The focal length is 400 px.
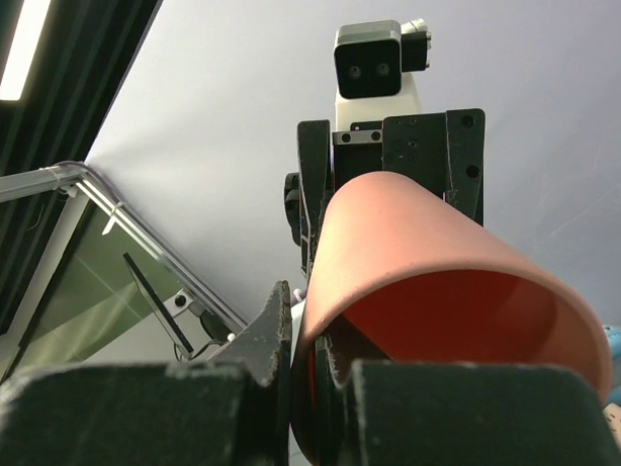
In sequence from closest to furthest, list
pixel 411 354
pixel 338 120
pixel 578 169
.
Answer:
pixel 411 354 → pixel 338 120 → pixel 578 169

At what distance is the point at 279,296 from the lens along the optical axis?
124mm

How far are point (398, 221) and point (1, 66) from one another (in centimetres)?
252.7

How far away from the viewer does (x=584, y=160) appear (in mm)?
524

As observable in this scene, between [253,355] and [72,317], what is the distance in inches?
163.08

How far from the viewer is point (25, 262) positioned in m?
3.184

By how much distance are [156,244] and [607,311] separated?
79.8cm

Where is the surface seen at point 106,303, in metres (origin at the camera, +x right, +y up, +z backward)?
(-1.735, -0.603, -3.335)

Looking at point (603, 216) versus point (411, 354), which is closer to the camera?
point (411, 354)

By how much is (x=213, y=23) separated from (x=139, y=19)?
2.085m

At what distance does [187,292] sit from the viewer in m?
0.812

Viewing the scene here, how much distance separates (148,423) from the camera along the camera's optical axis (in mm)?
31

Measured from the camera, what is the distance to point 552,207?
556 mm

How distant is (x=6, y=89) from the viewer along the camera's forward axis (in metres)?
2.033

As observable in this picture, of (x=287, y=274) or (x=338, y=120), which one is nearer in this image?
(x=338, y=120)

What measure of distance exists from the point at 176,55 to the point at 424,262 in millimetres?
715

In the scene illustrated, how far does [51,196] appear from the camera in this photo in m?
2.911

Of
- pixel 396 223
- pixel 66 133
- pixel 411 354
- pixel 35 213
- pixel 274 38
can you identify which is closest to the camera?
pixel 396 223

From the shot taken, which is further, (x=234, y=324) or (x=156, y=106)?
(x=234, y=324)

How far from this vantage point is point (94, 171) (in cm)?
83.1

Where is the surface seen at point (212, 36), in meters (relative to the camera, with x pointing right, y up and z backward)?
(-0.159, 0.320, -0.646)

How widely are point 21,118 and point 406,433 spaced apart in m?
2.778

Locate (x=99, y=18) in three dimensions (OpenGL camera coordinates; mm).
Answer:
(-1145, 1164, -2143)
